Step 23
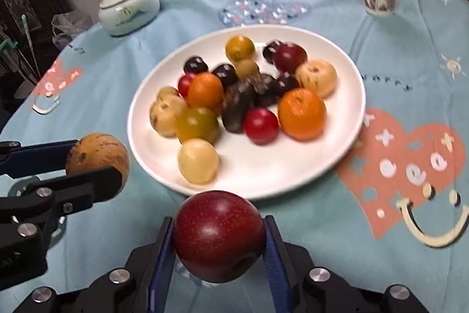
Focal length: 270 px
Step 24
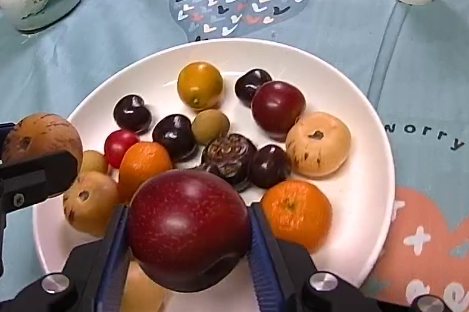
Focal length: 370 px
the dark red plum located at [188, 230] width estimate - 3.8 cm
